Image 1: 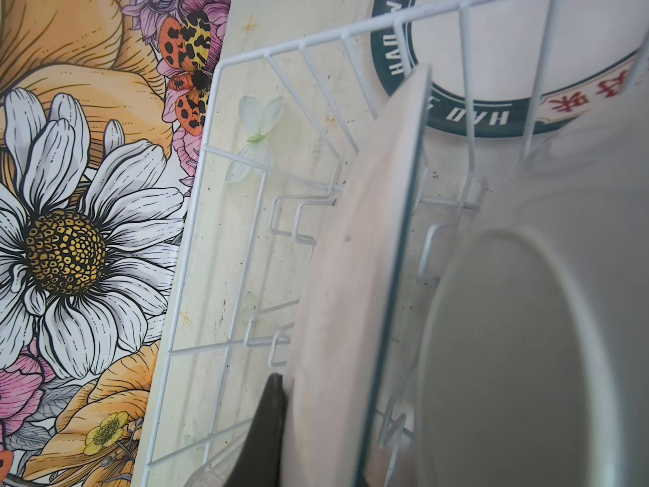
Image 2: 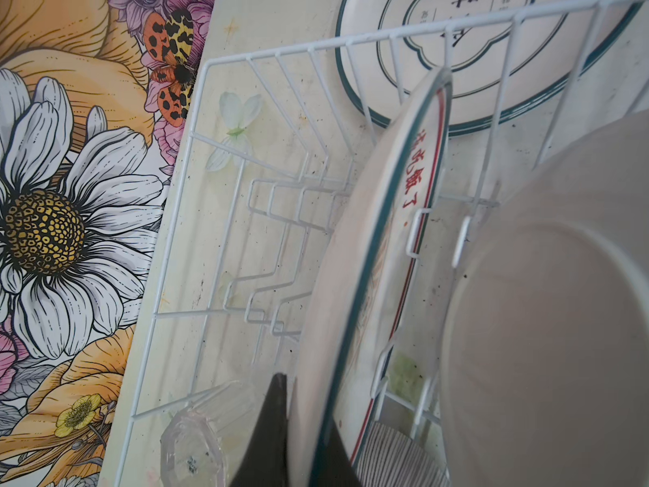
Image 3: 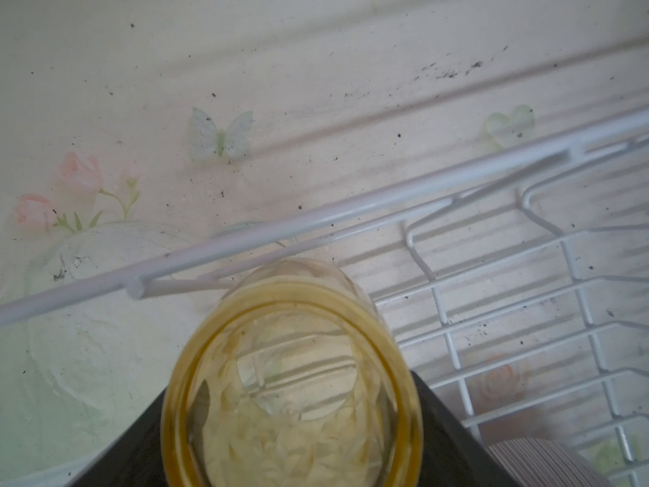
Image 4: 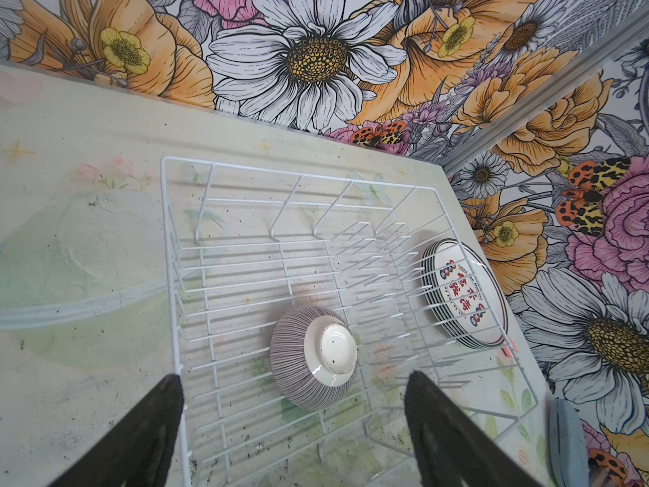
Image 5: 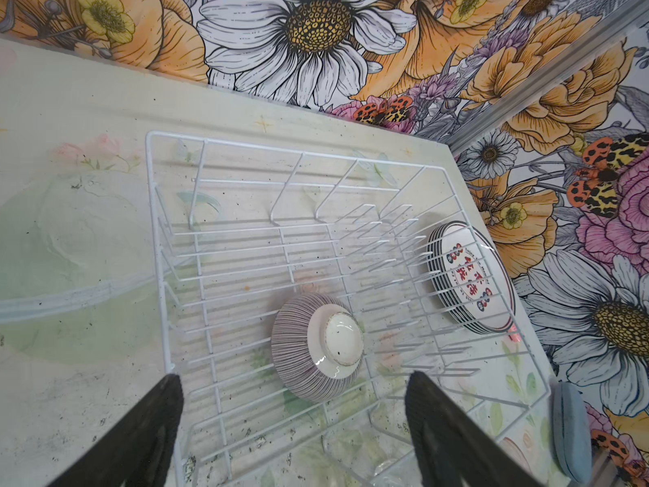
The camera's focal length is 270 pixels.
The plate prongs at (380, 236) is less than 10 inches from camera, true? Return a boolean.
False
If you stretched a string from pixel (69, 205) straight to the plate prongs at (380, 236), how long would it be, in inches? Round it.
About 17 inches.
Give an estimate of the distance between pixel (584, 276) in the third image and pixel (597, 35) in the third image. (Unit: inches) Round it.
~6 inches
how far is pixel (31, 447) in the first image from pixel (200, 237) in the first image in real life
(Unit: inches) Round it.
Close to 13 inches.
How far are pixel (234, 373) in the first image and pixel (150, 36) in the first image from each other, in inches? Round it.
That's roughly 16 inches.
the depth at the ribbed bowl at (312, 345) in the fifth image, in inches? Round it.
Close to 11 inches.
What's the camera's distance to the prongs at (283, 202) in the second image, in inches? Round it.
Approximately 12 inches.
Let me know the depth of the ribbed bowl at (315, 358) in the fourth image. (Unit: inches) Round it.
12 inches.
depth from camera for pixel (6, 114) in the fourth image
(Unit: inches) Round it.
Roughly 11 inches from the viewpoint.
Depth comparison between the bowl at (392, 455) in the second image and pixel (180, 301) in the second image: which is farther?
Pixel (180, 301) in the second image is deeper.
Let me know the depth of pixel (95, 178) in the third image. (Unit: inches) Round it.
Depth: 6 inches.
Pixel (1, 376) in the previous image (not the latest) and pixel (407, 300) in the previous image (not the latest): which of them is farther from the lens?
I think pixel (407, 300) in the previous image (not the latest).
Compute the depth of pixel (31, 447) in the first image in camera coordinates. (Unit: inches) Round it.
Estimated at 13 inches.
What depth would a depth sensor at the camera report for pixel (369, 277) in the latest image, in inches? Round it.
It's about 18 inches away.
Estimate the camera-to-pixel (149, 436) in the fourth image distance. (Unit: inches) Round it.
About 3 inches.
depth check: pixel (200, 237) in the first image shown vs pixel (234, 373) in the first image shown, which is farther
The more distant is pixel (200, 237) in the first image shown.
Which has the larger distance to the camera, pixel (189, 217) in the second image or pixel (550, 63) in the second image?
Pixel (189, 217) in the second image is deeper.
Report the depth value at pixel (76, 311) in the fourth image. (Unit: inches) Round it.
Somewhere near 10 inches.
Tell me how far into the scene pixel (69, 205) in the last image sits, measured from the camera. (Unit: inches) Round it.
I'd estimate 10 inches.
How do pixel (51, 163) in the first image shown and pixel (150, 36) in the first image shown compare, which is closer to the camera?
Pixel (51, 163) in the first image shown is nearer the lens.
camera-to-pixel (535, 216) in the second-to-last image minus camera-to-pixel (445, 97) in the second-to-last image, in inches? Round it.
4 inches, approximately.
